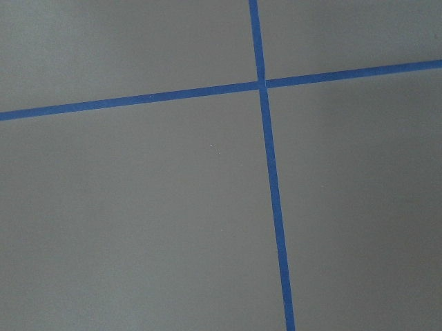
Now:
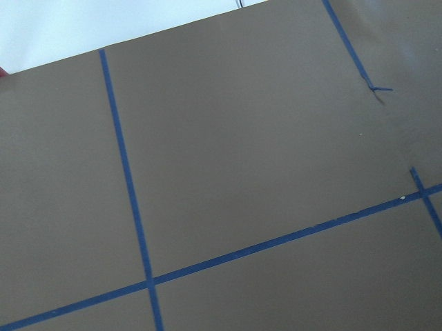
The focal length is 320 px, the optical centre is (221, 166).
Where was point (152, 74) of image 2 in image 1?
out of view
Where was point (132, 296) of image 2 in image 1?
[240, 95]
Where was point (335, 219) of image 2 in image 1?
out of view
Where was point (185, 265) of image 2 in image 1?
[305, 72]
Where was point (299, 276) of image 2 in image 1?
[436, 109]
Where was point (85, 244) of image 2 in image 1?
[191, 28]
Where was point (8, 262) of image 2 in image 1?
[101, 34]
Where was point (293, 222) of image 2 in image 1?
out of view
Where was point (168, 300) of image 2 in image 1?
[281, 107]
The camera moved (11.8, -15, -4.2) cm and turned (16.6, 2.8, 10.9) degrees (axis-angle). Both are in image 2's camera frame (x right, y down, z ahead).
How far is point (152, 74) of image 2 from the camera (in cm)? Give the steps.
Same point in image 1: out of view, so can't triangulate
Depth by eye ~ 53.2 cm
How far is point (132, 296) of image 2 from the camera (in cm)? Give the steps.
Same point in image 1: (240, 95)
Lens distortion: small
With the camera's turn undone = (240, 95) rotated by (-16.6, -2.8, -10.9) degrees = (219, 188)
Parallax in y = 188 - 296 = -108 px
Pixels from centre = 188 - 166 = 22 px
Depth = (focal length * move down - pixels from centre * move ahead) / parallax = (320 * (-15) - 22 * (-4.2)) / (-108) = (-4800 - (-92.4)) / (-108) = -4707.6 / (-108) = 43.6 cm
